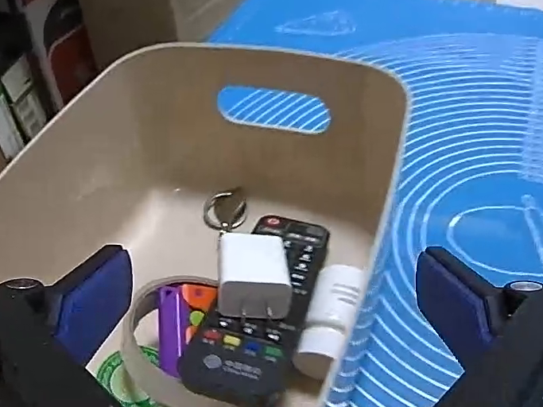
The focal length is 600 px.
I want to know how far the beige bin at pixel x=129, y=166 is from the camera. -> 41.2 cm
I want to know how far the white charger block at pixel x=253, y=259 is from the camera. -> 30.1 cm
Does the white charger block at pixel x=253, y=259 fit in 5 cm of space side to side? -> yes
